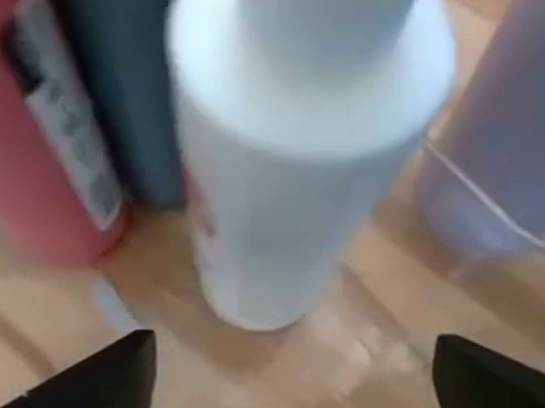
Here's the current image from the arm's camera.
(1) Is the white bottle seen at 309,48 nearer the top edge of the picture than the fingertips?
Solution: Yes.
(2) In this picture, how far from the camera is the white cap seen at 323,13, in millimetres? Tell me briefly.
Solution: The white cap seen at 323,13 appears at a camera distance of 69 millimeters.
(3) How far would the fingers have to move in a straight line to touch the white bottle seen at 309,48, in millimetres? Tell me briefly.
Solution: The white bottle seen at 309,48 sits 60 millimeters from the gripper's fingertips.
